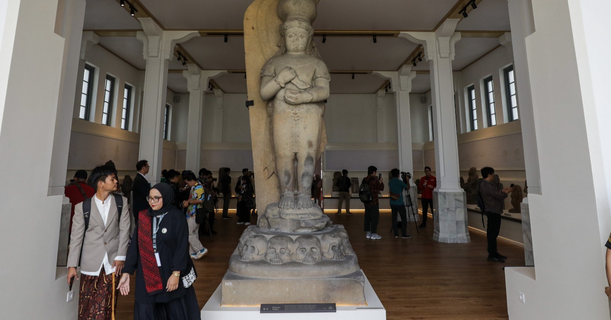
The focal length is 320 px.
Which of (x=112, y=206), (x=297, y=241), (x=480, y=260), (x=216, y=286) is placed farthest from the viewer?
(x=480, y=260)

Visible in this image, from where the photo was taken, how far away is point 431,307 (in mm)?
3083

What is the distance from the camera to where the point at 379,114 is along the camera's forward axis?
45.0ft

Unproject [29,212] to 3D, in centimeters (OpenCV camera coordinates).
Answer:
(-196, 38, 233)

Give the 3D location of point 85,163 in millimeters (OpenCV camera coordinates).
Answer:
(-6154, 102, 9159)

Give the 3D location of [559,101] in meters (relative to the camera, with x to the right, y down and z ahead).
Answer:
(1.76, -0.41, 2.16)

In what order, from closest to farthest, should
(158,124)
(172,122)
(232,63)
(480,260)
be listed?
(480,260) < (158,124) < (232,63) < (172,122)

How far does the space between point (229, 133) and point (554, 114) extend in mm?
12661

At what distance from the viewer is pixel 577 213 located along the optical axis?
2.01 meters

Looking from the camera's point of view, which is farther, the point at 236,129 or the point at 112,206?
the point at 236,129

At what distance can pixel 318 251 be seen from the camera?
2960mm

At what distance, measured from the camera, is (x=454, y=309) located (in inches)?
120

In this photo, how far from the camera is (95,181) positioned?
2558 millimetres

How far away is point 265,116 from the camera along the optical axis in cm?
397

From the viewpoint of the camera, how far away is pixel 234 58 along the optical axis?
9.19 meters

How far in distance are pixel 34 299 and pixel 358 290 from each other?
248 centimetres

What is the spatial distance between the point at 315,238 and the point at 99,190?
180 cm

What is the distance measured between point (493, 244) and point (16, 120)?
5.73 metres

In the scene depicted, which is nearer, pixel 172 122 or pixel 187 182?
pixel 187 182

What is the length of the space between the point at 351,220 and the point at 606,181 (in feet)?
26.3

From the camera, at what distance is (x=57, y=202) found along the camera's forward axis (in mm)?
2608

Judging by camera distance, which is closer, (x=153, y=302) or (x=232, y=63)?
(x=153, y=302)

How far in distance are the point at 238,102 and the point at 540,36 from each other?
1265 cm
